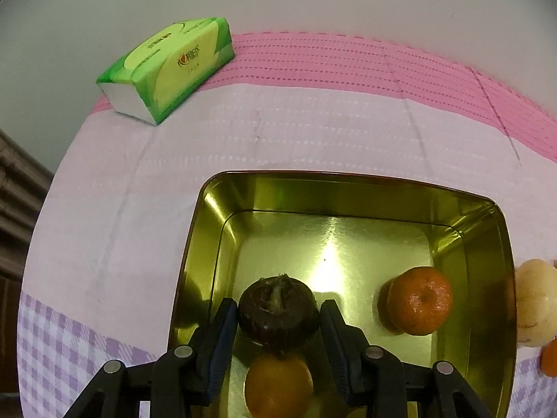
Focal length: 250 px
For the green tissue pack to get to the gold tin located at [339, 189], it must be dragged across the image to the right.
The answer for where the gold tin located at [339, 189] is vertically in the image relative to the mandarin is up.
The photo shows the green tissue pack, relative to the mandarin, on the left.
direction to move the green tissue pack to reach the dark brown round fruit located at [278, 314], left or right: right
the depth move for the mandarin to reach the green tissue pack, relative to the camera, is farther
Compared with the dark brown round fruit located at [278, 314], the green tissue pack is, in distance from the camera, farther.
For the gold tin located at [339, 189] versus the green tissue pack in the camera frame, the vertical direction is down.
